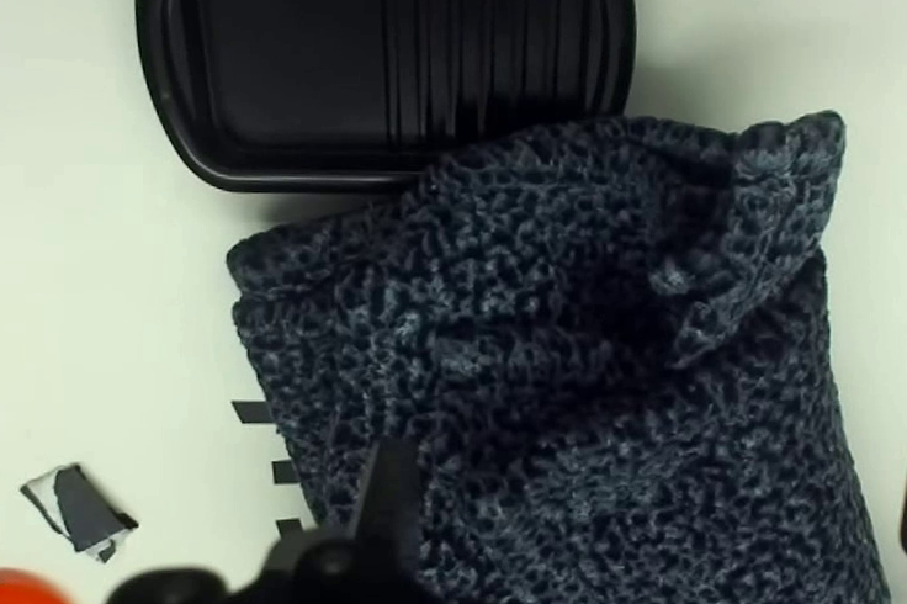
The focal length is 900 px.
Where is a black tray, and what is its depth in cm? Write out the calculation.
Location: (365, 36)
Edge pixels: (141, 49), (634, 49)
Size in the image = 634 - 141 = 493 px
True size: about 25.9 cm
Distance from the camera = focal length * true size / size in the image = 900 * 25.9 / 493 = 47.3 cm
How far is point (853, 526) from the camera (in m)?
0.50
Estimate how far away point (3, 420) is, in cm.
63.3
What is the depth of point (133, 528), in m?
0.67
